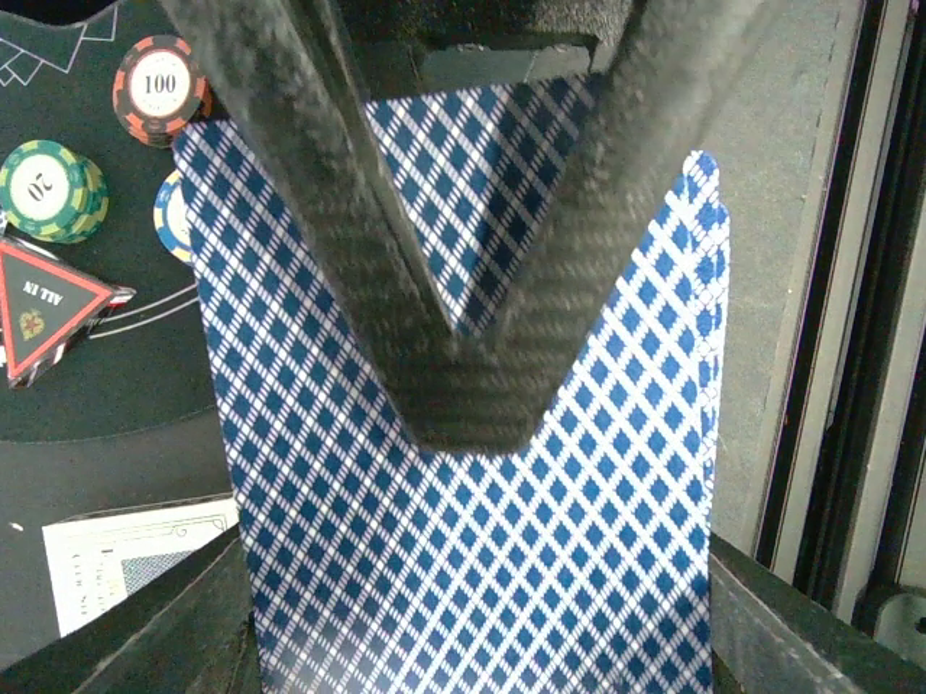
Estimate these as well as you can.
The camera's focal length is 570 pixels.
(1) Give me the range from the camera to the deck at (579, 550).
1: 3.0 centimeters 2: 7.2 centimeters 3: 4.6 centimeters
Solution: 2
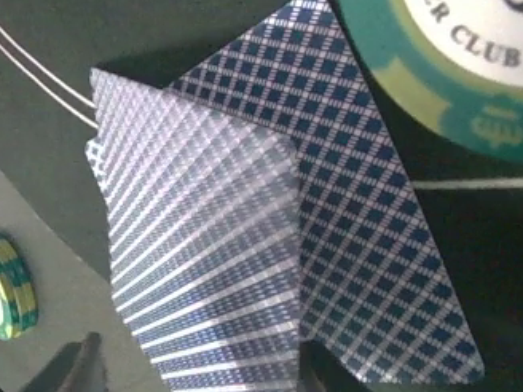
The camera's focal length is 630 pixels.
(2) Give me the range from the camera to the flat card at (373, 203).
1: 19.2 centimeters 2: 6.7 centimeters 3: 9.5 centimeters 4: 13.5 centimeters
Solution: 3
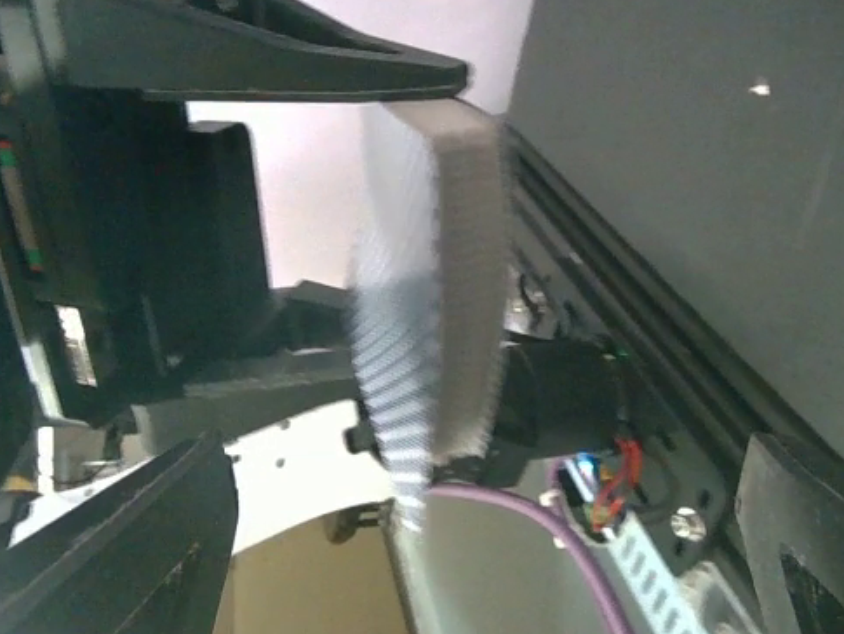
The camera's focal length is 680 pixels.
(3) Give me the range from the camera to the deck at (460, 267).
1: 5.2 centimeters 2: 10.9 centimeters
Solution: 2
